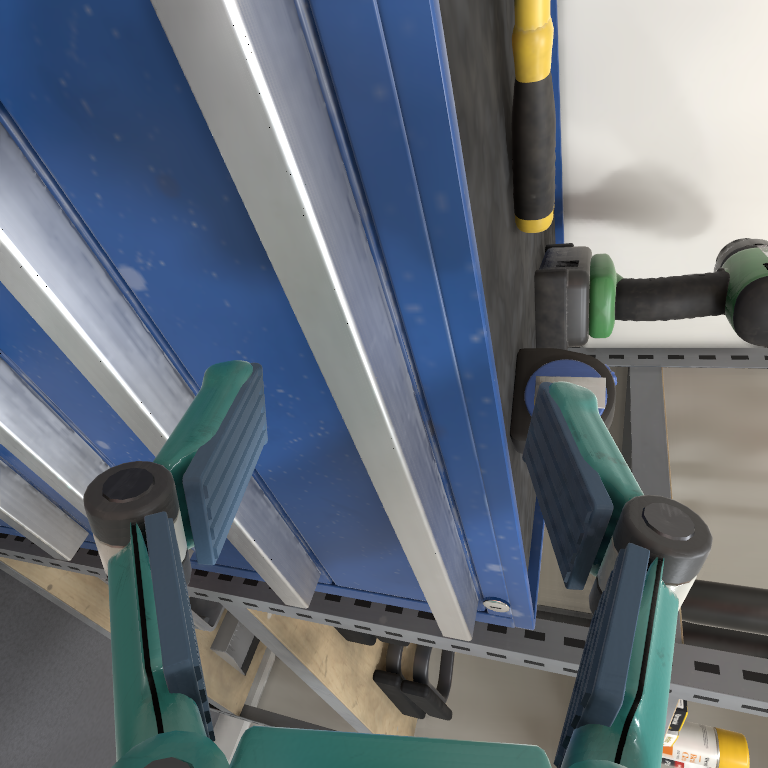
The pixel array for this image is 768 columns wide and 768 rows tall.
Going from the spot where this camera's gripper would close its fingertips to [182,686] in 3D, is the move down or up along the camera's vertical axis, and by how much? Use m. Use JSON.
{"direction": "down", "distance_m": 0.028}

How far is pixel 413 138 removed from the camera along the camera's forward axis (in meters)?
0.19

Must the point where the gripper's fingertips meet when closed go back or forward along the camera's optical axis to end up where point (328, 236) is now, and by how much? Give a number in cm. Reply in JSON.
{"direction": "forward", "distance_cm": 5.4}

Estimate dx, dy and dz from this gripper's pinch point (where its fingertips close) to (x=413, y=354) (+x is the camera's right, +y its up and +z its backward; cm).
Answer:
(1.1, 2.6, -12.7)

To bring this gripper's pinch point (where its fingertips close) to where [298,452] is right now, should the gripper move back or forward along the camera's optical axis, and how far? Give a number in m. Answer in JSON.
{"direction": "forward", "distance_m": 0.223}

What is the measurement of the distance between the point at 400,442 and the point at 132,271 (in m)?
0.16

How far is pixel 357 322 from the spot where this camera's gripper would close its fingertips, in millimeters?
88

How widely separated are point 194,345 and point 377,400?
0.408 ft

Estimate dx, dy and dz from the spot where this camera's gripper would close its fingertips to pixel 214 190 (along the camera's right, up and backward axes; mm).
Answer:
(-73, 91, -89)

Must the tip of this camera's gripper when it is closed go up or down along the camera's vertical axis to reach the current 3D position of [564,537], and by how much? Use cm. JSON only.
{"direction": "down", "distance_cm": 2.0}

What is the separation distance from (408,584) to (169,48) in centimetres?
41.4

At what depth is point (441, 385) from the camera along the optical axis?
0.27 metres

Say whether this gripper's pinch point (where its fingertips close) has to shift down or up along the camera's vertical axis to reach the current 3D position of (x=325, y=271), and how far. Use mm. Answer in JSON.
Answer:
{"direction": "up", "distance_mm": 52}

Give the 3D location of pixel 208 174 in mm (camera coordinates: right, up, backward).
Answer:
(-70, 84, -219)

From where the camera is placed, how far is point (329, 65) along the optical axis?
176 millimetres

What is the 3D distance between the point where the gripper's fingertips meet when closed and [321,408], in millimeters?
184

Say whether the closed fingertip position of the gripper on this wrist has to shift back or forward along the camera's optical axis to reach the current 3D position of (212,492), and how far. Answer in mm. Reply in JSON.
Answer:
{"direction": "back", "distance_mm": 28}

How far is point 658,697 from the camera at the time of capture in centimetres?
7.8

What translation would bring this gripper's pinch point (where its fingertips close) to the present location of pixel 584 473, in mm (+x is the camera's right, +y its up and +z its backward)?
(36, -6, 28)

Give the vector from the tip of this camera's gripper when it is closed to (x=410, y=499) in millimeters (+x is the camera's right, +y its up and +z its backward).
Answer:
(11, -50, -160)
